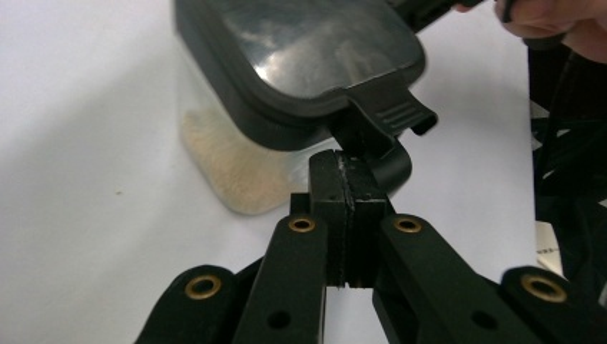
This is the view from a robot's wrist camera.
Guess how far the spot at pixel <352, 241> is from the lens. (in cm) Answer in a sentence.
Seen from the camera, the spot at pixel <352, 241> lies at a depth of 7.9 cm.

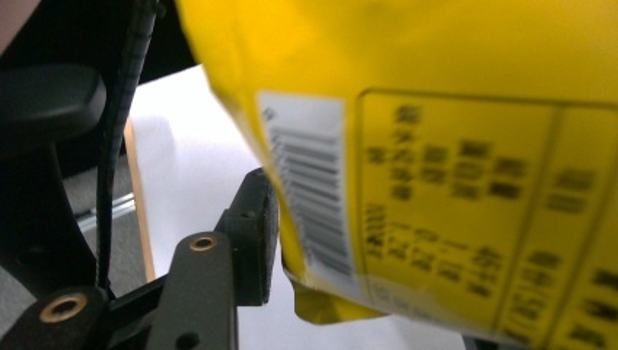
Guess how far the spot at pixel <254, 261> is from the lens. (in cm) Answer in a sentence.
Seen from the camera, the spot at pixel <254, 261> lies at a depth of 8.4 cm.

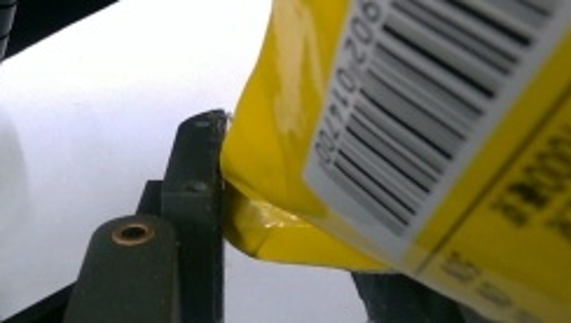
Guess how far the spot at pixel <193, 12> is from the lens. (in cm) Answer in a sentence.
Seen from the camera, the spot at pixel <193, 12> lies at a depth of 35.1 cm.

